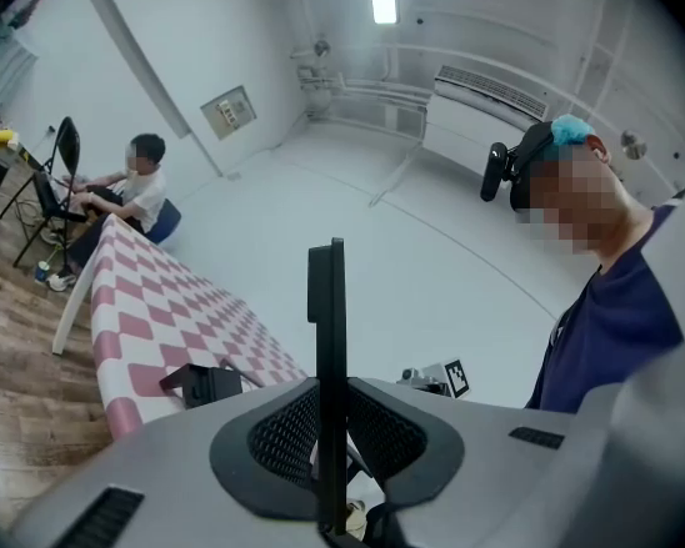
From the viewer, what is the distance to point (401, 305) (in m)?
1.145

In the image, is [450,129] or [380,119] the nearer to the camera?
[450,129]

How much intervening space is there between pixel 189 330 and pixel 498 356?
1.515 meters

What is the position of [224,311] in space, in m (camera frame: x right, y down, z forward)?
(-0.558, 0.175, 0.788)

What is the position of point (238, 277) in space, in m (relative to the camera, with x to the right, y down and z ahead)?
(-0.823, 0.024, 1.368)

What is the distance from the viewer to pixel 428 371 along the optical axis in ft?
0.857

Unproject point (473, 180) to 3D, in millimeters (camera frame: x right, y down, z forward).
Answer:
(1306, -943, 1603)

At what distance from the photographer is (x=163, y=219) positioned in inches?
48.88

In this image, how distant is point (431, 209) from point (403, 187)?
344 mm

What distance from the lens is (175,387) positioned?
0.724 ft

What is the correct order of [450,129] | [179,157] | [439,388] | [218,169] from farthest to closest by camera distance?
[218,169], [179,157], [450,129], [439,388]

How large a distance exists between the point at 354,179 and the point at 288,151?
1.118 meters

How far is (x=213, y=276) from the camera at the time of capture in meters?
1.404

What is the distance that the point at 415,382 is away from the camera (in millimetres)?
256

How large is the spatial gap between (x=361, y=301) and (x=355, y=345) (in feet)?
0.903

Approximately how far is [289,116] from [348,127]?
0.830 metres

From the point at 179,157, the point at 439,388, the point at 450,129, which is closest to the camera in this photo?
the point at 439,388

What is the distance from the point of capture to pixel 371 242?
136.9cm

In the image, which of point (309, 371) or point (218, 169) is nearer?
point (309, 371)

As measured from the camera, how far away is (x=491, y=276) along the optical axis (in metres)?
1.154

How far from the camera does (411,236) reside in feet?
4.470

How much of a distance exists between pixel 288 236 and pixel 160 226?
3.851 feet
